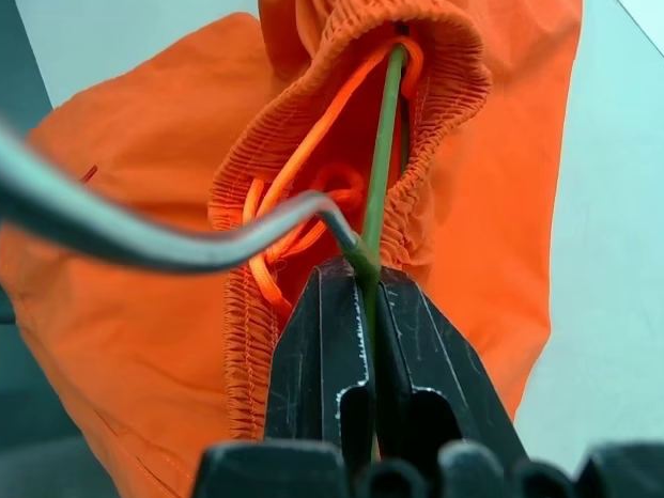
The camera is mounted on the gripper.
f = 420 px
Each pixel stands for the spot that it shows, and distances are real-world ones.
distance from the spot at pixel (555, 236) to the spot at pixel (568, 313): 4.5cm
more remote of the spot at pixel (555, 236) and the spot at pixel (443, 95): The spot at pixel (555, 236)
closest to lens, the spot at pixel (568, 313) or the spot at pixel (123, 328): The spot at pixel (123, 328)
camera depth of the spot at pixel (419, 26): 10.6cm
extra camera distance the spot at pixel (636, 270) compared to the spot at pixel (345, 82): 14.3cm
